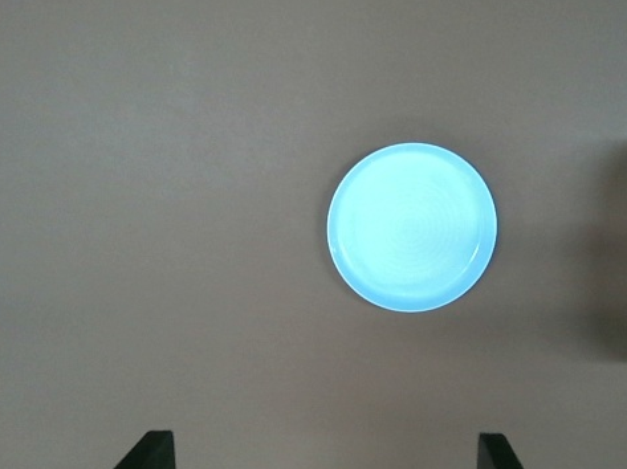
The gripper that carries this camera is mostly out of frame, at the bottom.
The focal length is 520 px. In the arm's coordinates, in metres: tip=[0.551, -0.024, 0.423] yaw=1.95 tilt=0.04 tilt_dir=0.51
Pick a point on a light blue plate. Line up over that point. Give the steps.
Light blue plate: at (411, 216)
Where the gripper would land: (347, 277)
Offset right in the image ≈ 0.073 m
Offset up in the image ≈ 0.066 m
Image right, in the arm's axes = (cos(yaw), sin(yaw)) = (cos(1.95), sin(1.95)) = (-0.370, 0.929)
Image up, in the arm's axes = (-sin(yaw), cos(yaw)) = (-0.929, -0.370)
Move = offset right × image right + offset up × image up = 0.073 × (-0.370, 0.929) + 0.066 × (-0.929, -0.370) = (-0.088, 0.043) m
New position = tip + move = (0.551, -0.024) + (-0.088, 0.043) = (0.463, 0.019) m
Length of the move = √((-0.088)² + 0.043²) = 0.098 m
Lined up to begin with (within 0.02 m)? 0.098 ≥ 0.02, so no
